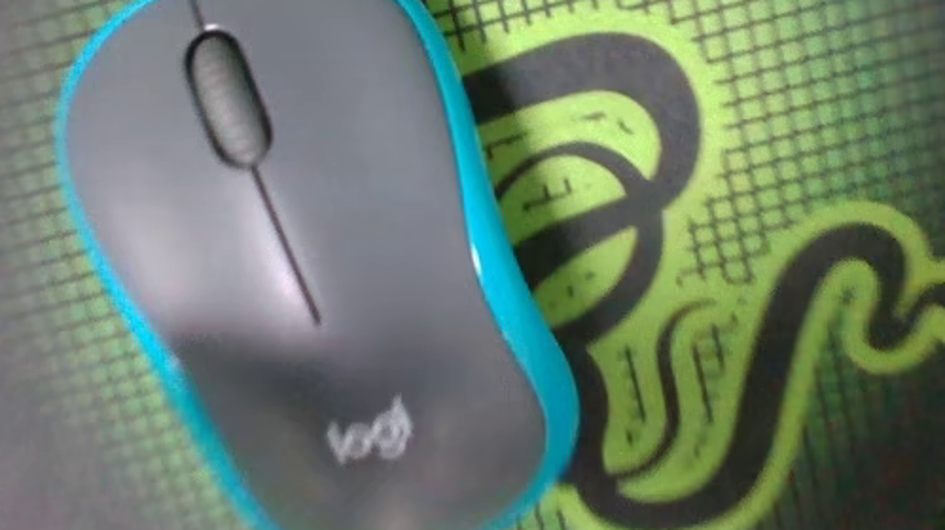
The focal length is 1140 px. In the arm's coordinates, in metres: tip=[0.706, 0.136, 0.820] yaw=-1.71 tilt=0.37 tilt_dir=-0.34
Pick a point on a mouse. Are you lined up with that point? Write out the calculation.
Mouse: at (311, 269)
Spot straight below the gripper: (425, 447)
Error right in the picture ≈ -0.014 m
Error up in the picture ≈ 0.023 m
Picture right, in the arm's axes = (cos(yaw), sin(yaw)) = (cos(-1.71), sin(-1.71)) = (-0.139, -0.990)
Picture up, in the arm's axes = (-sin(yaw), cos(yaw)) = (0.990, -0.139)
Move = error right · picture right + error up · picture up = -0.014 · (-0.139, -0.990) + 0.023 · (0.990, -0.139) = (0.025, 0.011) m
Target = tip + move = (0.706, 0.136) + (0.025, 0.011) = (0.731, 0.147) m
Length of the move = √(0.025² + 0.011²) = 0.027 m
Lined up (within 0.02 m)? 0.027 ≥ 0.02, so no
